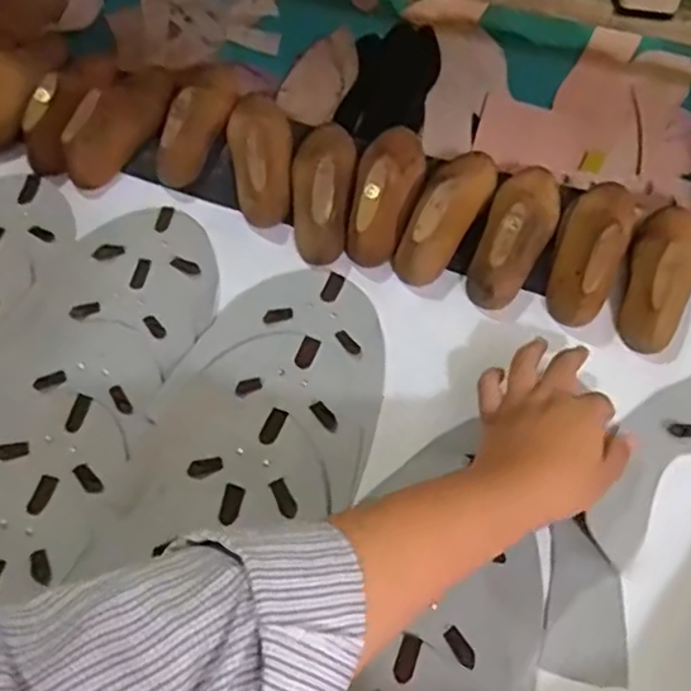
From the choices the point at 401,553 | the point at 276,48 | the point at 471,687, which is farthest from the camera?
the point at 276,48

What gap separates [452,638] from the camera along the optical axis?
42.0 cm

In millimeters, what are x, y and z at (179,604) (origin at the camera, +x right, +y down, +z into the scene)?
(-62, 96, 264)

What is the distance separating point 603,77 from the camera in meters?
0.870

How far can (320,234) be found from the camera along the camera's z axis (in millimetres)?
530

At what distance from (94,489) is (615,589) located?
338 mm

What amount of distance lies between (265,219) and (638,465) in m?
0.327

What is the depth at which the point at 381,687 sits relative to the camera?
1.346ft

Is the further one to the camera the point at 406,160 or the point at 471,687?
the point at 406,160

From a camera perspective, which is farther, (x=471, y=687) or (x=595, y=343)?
(x=595, y=343)

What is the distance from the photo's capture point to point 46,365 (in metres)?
0.511

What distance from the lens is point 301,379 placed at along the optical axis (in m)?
0.508

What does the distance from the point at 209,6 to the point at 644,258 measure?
0.664 metres

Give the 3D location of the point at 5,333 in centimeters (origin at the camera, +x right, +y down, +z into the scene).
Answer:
(-25.1, -0.9, 52.6)

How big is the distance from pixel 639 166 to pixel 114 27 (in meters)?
0.673

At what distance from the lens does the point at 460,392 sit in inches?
19.69

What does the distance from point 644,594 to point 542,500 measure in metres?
0.110

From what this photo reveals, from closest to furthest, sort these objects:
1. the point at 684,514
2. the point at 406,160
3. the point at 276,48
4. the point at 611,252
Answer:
the point at 684,514
the point at 611,252
the point at 406,160
the point at 276,48

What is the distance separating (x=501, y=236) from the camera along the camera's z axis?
1.661 feet

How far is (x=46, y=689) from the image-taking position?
0.728ft

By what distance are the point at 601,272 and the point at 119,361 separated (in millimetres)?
346

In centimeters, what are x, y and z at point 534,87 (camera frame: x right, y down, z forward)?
(22.6, -30.8, 85.4)

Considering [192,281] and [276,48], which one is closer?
[192,281]
